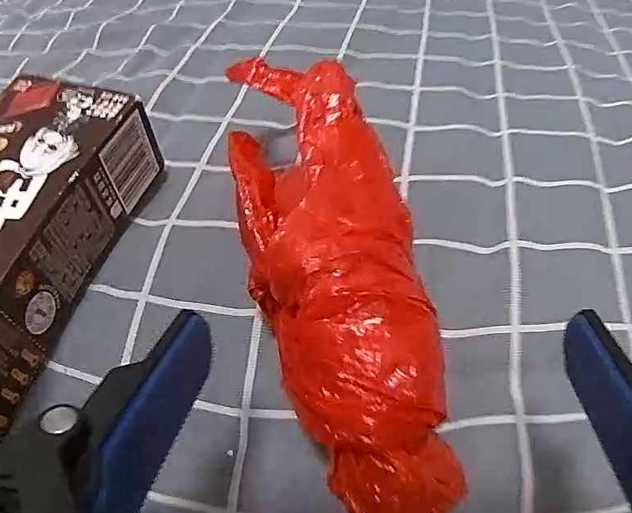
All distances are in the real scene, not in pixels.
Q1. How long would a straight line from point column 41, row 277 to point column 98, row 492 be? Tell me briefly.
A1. They're about 126 millimetres apart.

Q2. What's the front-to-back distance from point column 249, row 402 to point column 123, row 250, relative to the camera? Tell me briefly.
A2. 40 millimetres more distance.

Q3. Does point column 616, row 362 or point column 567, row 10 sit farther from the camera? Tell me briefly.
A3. Point column 567, row 10 sits farther back.

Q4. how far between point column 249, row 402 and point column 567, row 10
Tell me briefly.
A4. They're about 377 millimetres apart.

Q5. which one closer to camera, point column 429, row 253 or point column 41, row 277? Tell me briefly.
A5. Point column 41, row 277 is the nearer one.

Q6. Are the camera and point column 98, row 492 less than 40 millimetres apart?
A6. no

